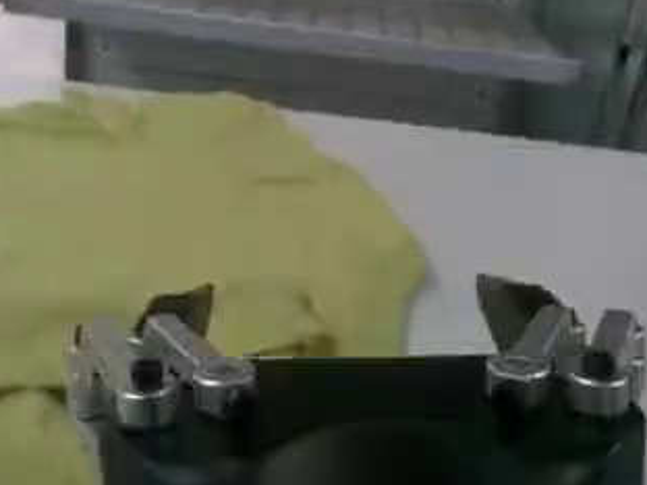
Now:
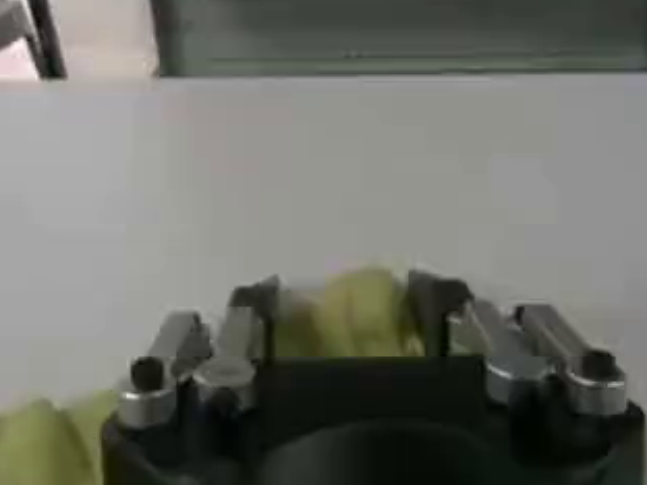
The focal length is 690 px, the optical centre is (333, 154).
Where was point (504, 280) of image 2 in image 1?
[181, 191]
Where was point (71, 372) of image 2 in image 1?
out of view
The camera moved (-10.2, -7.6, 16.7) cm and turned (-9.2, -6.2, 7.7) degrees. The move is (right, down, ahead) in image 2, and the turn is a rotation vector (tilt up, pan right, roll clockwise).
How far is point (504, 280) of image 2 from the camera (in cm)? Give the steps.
In image 1: (181, 191)
Lens distortion: small
Corrected for the turn = (181, 191) rotated by (9.2, 6.2, -7.7) degrees = (256, 95)
Parallax in x = 256 − 504 = -248 px
Pixels from centre = 256 − 333 = -77 px
Depth = (focal length × move right − pixels from centre × move ahead) ÷ parallax = (690 × (-10.2) − (-77) × 16.7) ÷ (-248) = (-7038 − (-1285.9)) ÷ (-248) = -5752.1 ÷ (-248) = 23.2 cm
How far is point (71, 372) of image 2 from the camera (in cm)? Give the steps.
In image 1: out of view, so can't triangulate
Depth ≈ 20.6 cm
